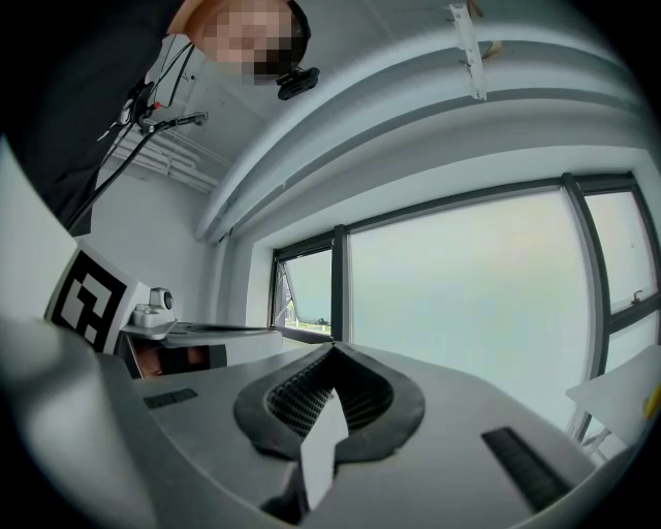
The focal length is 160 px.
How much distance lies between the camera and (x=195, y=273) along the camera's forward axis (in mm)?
1762

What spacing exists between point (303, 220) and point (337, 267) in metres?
0.421

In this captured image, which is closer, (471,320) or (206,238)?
(471,320)

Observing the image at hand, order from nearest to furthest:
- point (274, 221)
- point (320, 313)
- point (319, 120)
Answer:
point (319, 120) < point (274, 221) < point (320, 313)

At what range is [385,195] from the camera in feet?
2.701

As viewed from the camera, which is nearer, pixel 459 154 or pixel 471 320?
pixel 459 154

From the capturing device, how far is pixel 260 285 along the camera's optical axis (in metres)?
1.528

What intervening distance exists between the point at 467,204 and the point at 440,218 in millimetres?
190

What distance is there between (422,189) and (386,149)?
0.308 meters

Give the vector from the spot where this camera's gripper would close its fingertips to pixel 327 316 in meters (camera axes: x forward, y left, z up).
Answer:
(1.309, 0.044, -0.433)

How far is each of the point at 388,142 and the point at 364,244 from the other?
0.684 meters

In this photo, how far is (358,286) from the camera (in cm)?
109.6

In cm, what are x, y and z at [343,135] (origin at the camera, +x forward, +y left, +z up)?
(64.8, -4.9, 63.9)

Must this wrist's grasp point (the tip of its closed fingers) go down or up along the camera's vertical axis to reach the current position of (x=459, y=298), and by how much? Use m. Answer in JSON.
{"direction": "down", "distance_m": 0.130}

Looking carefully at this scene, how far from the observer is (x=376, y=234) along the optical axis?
1.091 metres

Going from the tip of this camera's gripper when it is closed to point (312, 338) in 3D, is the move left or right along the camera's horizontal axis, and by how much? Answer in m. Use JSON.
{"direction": "left", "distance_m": 0.159}

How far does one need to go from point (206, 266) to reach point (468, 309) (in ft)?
9.284

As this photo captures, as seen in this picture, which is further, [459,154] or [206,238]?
[206,238]

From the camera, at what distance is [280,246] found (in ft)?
5.314

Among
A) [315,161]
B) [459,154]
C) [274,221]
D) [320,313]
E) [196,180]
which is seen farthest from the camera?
[196,180]

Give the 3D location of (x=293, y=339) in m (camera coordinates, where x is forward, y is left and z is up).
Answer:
(1.285, 0.350, -0.662)

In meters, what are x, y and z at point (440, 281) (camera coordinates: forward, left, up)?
(0.788, -0.609, -0.097)

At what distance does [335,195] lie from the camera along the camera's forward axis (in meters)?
0.929

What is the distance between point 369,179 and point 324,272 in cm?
85.8

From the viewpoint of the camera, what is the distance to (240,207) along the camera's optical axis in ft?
3.925

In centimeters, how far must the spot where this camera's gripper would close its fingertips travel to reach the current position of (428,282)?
91.4

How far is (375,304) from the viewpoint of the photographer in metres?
0.998
